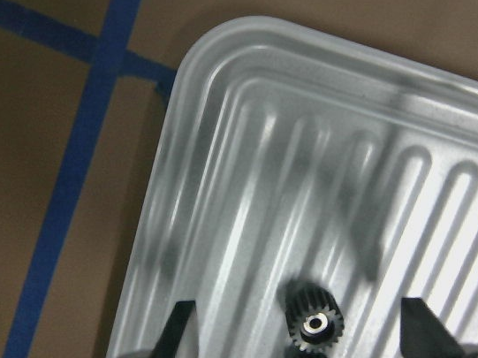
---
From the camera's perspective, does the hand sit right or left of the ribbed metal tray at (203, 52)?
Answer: Right.
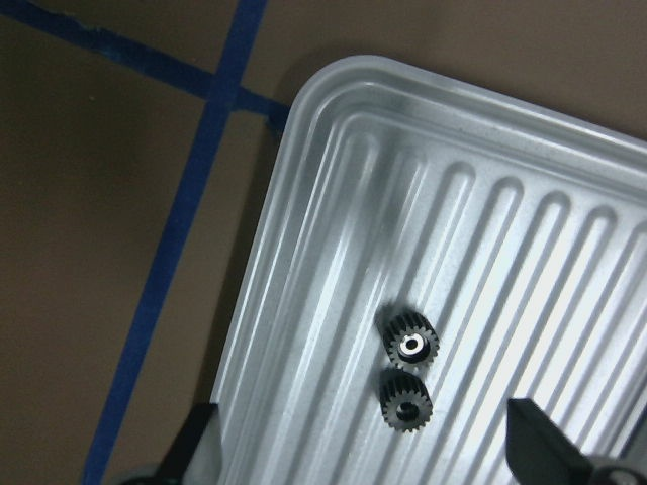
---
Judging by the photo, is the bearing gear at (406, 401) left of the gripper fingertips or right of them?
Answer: Right.
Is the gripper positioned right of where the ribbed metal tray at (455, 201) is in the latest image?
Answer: No.
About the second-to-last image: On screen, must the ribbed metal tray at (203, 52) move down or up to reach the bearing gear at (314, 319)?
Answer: Down.
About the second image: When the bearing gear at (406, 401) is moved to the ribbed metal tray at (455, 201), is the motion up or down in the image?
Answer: Up.
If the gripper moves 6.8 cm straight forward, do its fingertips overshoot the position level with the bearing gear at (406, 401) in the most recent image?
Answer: Yes.
